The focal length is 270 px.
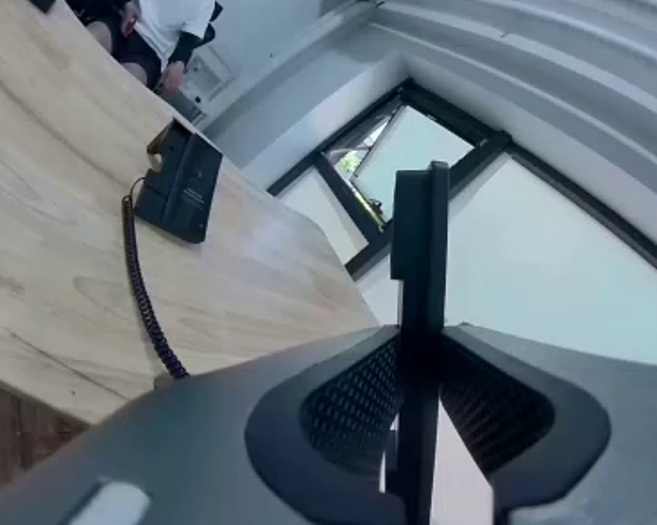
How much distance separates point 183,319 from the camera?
0.361m

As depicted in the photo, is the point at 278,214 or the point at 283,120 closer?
the point at 278,214

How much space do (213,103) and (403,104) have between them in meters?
1.525

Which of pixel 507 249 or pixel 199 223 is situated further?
pixel 507 249

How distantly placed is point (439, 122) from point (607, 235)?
1155 millimetres

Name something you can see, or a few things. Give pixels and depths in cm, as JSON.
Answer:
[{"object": "handset", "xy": [418, 282], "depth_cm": 10.6}]

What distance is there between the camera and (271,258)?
67.5cm

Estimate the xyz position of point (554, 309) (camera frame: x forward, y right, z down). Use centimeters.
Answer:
(89.7, 91.2, 25.2)

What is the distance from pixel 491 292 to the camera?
106.9 cm

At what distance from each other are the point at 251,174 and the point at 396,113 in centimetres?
111.1

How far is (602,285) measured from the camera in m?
0.780

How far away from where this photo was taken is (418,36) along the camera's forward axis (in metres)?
1.368

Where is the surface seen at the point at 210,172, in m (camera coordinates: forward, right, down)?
(0.491, -0.222, -0.152)

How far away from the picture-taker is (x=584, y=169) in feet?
2.478

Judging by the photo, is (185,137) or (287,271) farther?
(287,271)

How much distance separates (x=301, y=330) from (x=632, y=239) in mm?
1337

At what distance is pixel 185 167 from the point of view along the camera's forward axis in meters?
0.445

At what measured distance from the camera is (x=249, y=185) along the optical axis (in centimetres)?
86.9
